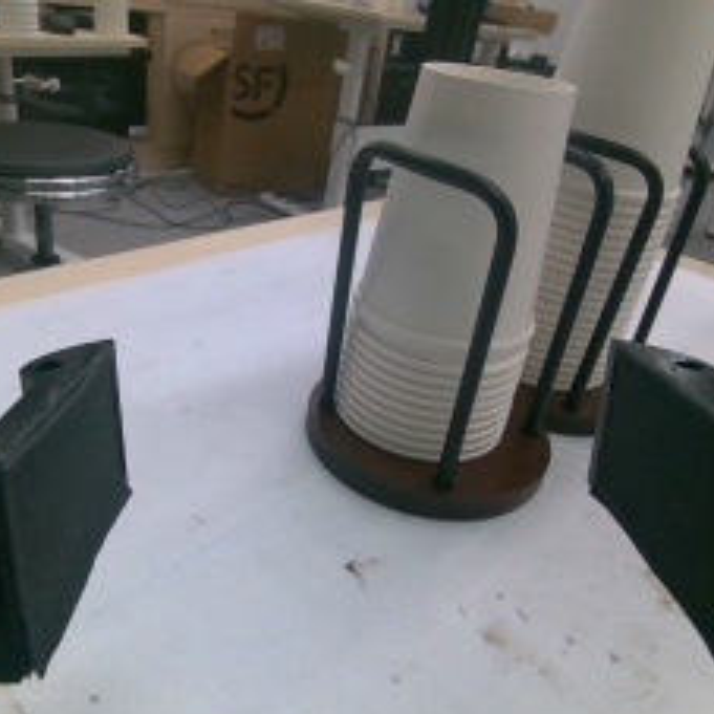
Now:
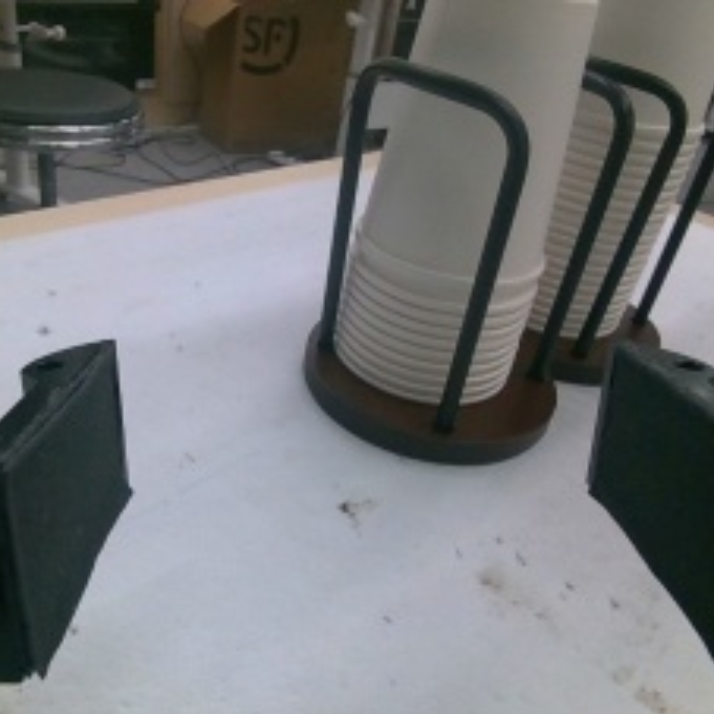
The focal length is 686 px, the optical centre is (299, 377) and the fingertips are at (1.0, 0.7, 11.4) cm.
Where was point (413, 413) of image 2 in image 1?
[414, 471]
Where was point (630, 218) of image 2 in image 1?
[615, 277]
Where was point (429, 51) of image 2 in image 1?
[420, 138]
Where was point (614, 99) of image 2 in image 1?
[594, 172]
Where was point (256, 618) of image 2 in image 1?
[269, 681]
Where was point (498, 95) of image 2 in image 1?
[486, 179]
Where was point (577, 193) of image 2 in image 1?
[564, 255]
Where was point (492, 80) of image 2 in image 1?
[479, 164]
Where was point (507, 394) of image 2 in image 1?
[503, 450]
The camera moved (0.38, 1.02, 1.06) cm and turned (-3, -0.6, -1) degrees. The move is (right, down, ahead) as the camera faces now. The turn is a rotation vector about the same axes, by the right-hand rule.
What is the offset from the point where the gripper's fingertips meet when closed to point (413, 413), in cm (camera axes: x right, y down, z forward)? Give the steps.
Same point in image 1: (414, 471)
Lens distortion: small
Without the rotation = (414, 471) rotated by (3, 0.6, 1) degrees = (419, 437)
Parallax in y = 437 − 413 = 24 px
Pixels from centre = 437 − 377 = 60 px
Depth = (focal length × move down − pixels from centre × move ahead) / parallax = (686 × 1.02 − 60 × 1.06) / 24 = (699.72 − 63.6) / 24 = 636.12 / 24 = 26.5 cm
Right of the camera = (x − centre x) × depth / focal length = (413 − 299) × 26.5 / 686 = 4.4 cm
Down from the camera = (y − centre y) × depth / focal length = (413 − 377) × 26.5 / 686 = 1.4 cm
Offset = (right, down, depth) − fingertips = (4.4, 1.4, 26.5) − (1.0, 0.7, 11.4) = (3.4, 0.7, 15.1) cm
Between the fingers? no
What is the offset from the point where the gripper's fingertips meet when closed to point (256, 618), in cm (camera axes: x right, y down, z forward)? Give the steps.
Same point in image 1: (269, 681)
Lens distortion: small, but the parallax is too slight for a reliable depth
Depth by eye ≈ 19.0 cm
Right of the camera = (x − centre x) × depth / focal length = (256 − 299) × 19.0 / 686 = -1.2 cm
Down from the camera = (y − centre y) × depth / focal length = (618 − 377) × 19.0 / 686 = 6.7 cm
Offset = (right, down, depth) − fingertips = (-1.2, 6.7, 19.0) − (1.0, 0.7, 11.4) = (-2.2, 6.0, 7.6) cm
Between the fingers? no
